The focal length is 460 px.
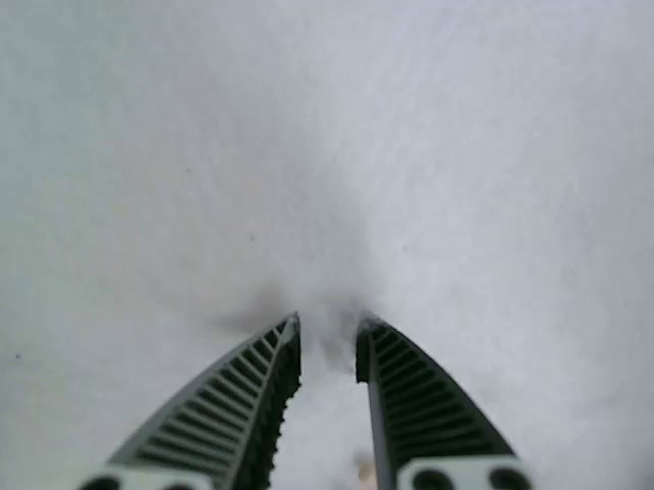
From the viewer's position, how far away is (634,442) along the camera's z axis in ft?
0.464

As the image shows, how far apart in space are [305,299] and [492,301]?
0.175 feet

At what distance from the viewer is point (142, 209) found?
0.401 feet

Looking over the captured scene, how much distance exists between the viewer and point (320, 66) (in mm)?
117

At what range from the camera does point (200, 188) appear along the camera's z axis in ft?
0.400

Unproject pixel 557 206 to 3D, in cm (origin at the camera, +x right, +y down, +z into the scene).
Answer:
(6.4, -1.1, 12.9)

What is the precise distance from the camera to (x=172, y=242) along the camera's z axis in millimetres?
124

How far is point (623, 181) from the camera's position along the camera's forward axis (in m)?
0.129

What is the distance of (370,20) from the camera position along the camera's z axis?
0.118 m

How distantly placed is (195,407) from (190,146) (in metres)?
0.065

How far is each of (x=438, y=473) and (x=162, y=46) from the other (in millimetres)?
112

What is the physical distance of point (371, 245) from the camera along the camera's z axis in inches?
5.02

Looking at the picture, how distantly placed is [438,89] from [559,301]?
2.72 inches

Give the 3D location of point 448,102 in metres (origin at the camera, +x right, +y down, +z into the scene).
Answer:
(0.032, -0.038, 0.122)

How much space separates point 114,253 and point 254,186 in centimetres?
4.2

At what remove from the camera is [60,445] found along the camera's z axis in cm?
13.2

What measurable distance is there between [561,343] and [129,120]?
134 millimetres

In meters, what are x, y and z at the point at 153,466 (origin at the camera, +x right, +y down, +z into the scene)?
(-0.029, 0.036, 0.076)
